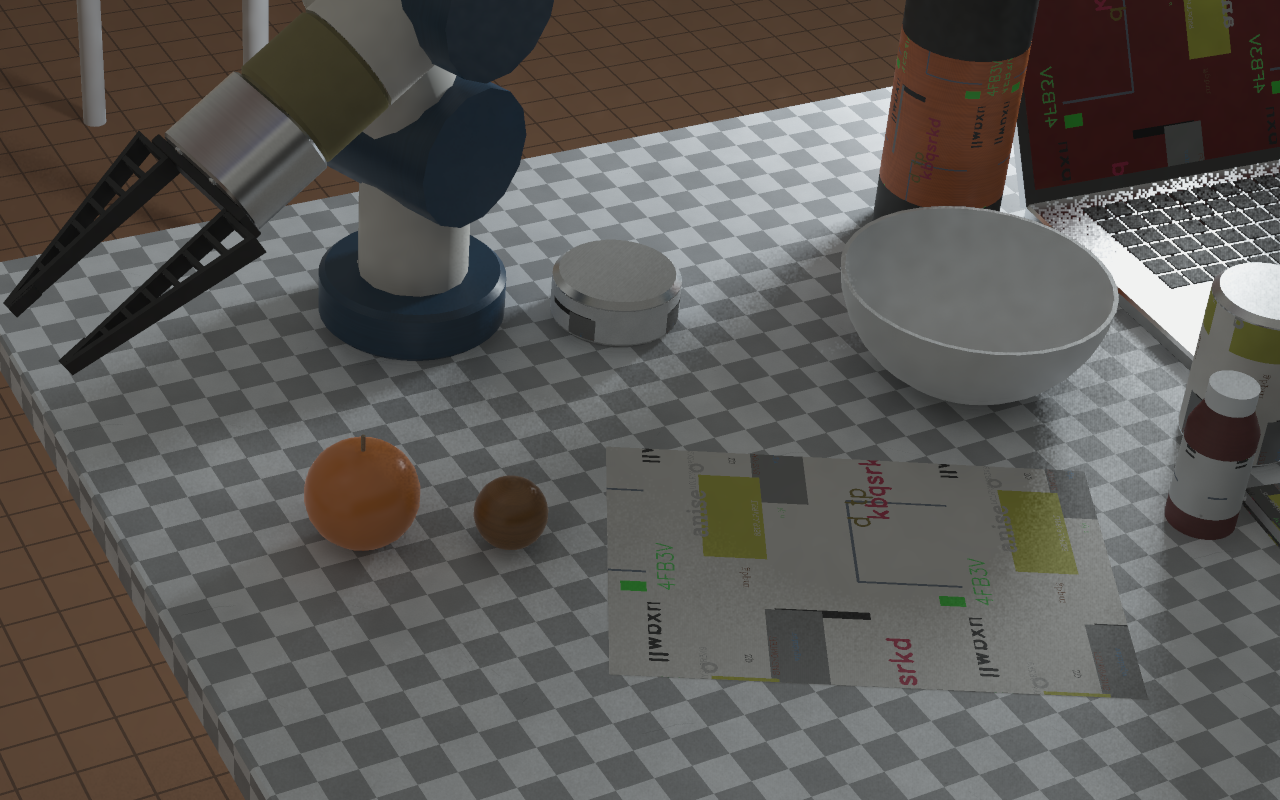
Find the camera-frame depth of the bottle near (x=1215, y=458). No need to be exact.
about 1.4 m
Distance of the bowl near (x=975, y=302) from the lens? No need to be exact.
about 1.6 m
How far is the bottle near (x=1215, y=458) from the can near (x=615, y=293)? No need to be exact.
about 0.4 m
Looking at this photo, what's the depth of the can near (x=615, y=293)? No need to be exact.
about 1.6 m
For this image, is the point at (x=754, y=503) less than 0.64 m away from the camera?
nope
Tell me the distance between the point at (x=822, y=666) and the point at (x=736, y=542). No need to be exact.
about 0.1 m
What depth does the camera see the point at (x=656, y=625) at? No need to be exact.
about 1.4 m
